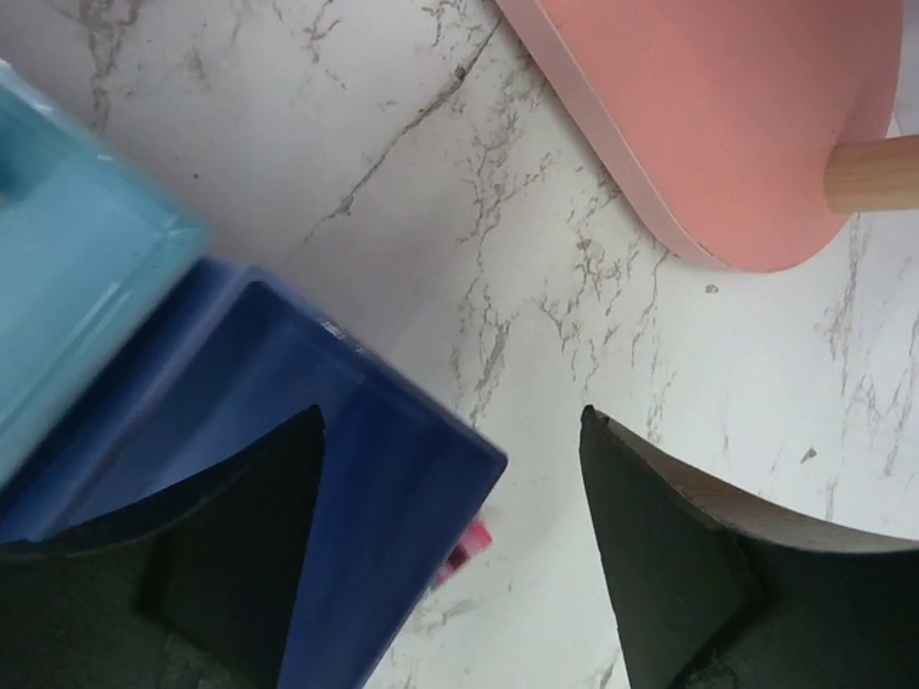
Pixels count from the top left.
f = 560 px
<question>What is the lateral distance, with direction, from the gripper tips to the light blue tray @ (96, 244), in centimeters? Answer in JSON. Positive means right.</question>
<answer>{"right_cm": -8.6}</answer>
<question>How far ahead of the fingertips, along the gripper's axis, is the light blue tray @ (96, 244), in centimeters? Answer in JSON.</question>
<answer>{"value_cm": 2.6}</answer>
